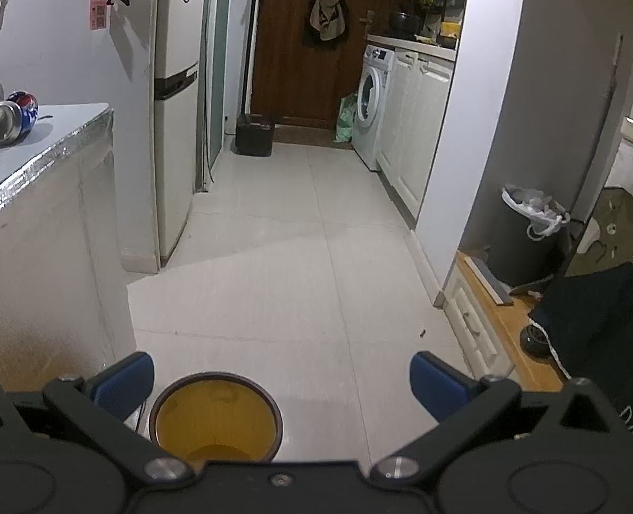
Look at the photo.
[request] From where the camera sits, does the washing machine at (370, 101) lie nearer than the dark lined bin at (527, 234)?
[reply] No.
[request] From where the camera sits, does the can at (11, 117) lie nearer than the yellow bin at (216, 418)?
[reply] Yes.
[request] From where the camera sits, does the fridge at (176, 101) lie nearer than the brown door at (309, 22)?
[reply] Yes.
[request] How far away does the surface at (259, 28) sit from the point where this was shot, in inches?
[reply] Approx. 106.8 inches.
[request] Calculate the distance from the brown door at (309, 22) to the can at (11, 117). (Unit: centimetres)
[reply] Approx. 291.9 centimetres.
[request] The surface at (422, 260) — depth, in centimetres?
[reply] Approx. 164.7 centimetres.
